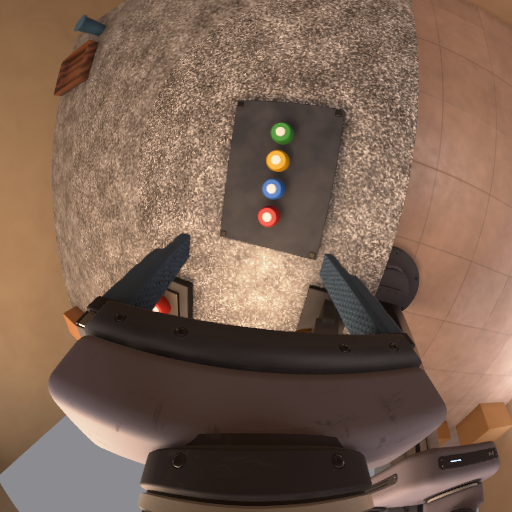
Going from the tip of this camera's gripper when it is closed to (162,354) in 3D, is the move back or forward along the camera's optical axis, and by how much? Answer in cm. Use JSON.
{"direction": "back", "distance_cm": 14.9}

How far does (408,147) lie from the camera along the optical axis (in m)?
0.298

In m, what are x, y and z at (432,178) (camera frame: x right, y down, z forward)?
(0.993, -0.436, 0.914)

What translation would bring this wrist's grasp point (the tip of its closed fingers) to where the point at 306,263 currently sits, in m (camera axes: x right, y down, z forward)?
(0.099, 0.016, 0.224)

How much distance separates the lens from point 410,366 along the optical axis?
6.4 cm

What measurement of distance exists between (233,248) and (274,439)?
0.448 metres

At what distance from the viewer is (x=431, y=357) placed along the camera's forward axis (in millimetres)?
1197

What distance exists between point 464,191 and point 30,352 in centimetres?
335.8

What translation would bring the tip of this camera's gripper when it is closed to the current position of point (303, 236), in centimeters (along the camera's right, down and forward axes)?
(8.5, -3.5, 18.5)

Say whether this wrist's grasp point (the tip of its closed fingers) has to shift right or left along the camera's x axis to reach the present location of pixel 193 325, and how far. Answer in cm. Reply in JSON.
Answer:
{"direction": "left", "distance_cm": 2.3}

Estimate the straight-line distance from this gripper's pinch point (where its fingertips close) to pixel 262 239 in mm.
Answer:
216

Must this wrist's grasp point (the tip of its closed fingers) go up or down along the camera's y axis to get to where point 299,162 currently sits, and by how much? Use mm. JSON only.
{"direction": "up", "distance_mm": 161}

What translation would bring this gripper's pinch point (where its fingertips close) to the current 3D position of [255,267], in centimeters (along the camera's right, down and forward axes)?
(-0.2, 2.5, 26.4)

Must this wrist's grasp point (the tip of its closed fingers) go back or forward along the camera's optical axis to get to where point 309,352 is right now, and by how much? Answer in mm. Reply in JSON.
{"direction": "back", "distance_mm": 140}

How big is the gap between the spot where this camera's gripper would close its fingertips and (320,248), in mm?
240

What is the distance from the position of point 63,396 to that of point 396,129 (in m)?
0.479

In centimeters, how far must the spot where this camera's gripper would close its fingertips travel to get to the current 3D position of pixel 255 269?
26.8

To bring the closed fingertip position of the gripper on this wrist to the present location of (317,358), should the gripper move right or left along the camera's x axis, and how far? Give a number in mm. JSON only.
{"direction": "right", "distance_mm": 19}

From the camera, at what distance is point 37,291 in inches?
44.54

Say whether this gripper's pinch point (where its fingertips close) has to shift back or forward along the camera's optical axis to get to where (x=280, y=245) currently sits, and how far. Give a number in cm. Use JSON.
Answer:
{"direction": "forward", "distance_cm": 20.5}
